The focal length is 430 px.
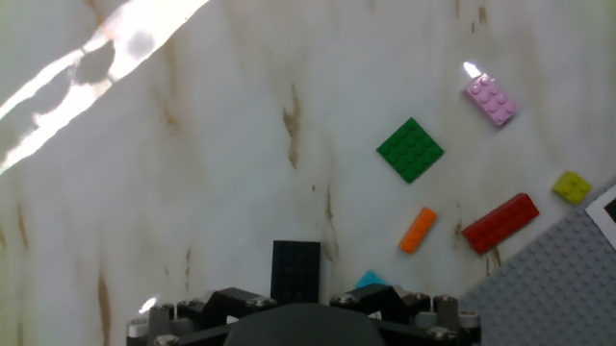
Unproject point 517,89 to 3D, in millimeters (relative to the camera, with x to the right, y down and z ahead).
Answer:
(137, -53, 289)

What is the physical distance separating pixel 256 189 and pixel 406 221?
104 millimetres

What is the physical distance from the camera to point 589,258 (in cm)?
29.3

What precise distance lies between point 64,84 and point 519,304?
0.337 m

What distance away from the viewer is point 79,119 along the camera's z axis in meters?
0.291

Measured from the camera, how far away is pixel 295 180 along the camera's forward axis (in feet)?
0.960

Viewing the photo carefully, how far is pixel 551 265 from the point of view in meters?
0.290

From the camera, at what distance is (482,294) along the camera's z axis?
11.56 inches

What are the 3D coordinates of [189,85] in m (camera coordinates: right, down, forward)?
(-0.081, -0.056, 0.290)

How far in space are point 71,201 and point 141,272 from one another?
0.218 feet

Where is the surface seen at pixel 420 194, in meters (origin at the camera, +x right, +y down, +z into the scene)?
(0.073, 0.017, 0.292)

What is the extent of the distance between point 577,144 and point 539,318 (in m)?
0.119

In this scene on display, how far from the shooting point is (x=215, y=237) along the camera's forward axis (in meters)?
0.294

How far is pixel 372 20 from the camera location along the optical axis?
28.8cm

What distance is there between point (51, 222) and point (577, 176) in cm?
35.0

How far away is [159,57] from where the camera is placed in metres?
0.290

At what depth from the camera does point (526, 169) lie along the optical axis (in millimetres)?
291

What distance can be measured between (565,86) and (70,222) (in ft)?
1.123
